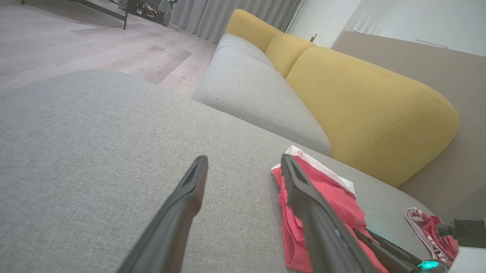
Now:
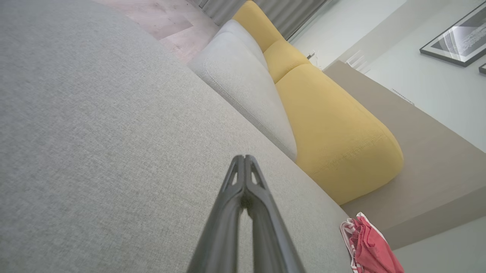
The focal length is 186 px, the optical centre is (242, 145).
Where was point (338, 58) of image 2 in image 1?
[343, 29]
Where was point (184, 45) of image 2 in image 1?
[189, 74]
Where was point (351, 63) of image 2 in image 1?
[360, 29]
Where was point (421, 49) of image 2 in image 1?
out of view
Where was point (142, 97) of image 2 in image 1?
[142, 150]
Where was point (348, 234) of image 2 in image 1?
[419, 223]
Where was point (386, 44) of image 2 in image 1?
out of view
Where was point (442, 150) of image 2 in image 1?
out of view
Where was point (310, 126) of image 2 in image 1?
[336, 111]
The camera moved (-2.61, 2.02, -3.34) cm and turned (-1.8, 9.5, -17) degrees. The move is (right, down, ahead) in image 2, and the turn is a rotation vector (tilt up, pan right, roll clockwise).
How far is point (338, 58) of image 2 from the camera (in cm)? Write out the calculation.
In image 1: (343, 29)
Lens distortion: small
Corrected for the turn = (343, 29) rotated by (1.8, -9.5, 17) degrees = (335, 59)
Disparity in x = 335 − 338 = -3 px, too small to triangulate
Depth by eye ≈ 177.4 cm
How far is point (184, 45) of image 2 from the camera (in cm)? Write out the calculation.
In image 1: (189, 74)
Lens distortion: small
Corrected for the turn = (189, 74) rotated by (1.8, -9.5, 17) degrees = (179, 45)
Disparity in x = 179 − 184 = -5 px, too small to triangulate
Depth by eye ≈ 151.9 cm
